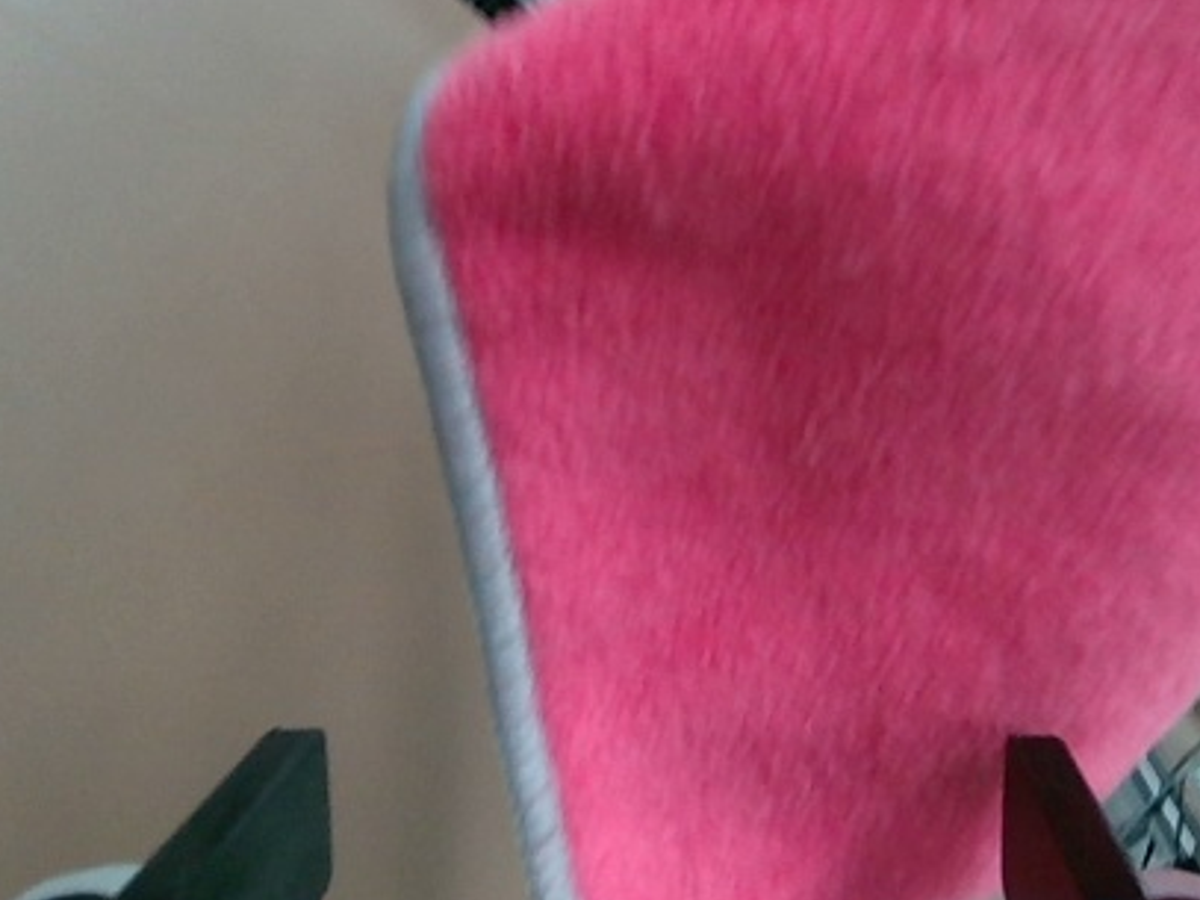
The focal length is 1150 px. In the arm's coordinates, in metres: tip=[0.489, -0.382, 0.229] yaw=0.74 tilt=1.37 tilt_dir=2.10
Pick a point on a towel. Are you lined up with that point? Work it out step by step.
Towel: at (1030, 314)
Spot straight below the gripper: (671, 757)
Error right in the image ≈ -0.019 m (as if seen from straight overhead; perspective puts the point's pixel right of the landing spot)
Error up in the image ≈ -0.006 m (as if seen from straight overhead; perspective puts the point's pixel above the landing spot)
Image right, in the arm's axes = (cos(yaw), sin(yaw)) = (cos(0.74), sin(0.74)) = (0.738, 0.674)
Image up, in the arm's axes = (-sin(yaw), cos(yaw)) = (-0.674, 0.738)
Move = error right × image right + error up × image up = -0.019 × (0.738, 0.674) + (-0.006) × (-0.674, 0.738) = (-0.010, -0.017) m
Target = tip + move = (0.489, -0.382) + (-0.010, -0.017) = (0.479, -0.399) m
Length of the move = √((-0.010)² + (-0.017)²) = 0.01972 m
Lined up (within 0.02 m)? 0.01972 < 0.02, so yes
